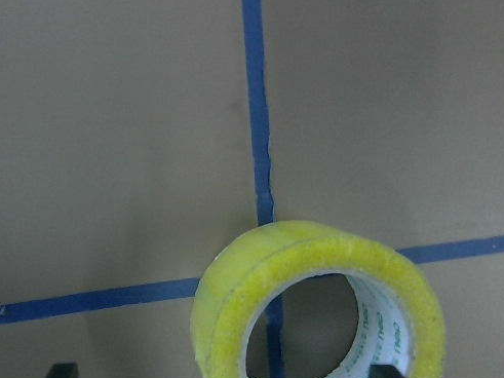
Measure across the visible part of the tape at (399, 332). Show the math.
Actual size ≈ 11.2 cm
Edges: (192, 335), (443, 335)
Size in the image = 443 − 192 = 251 px
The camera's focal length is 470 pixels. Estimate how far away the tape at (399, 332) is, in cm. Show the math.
Distance = focal length × actual size / size in the image = 470 × 11.2 / 251 = 21.0 cm
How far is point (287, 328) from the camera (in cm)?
25.3
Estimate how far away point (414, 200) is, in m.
0.253
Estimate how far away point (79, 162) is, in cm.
23.2
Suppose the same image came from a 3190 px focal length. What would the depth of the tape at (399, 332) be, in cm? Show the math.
Distance = focal length × actual size / size in the image = 3190 × 11.2 / 251 = 142.3 cm
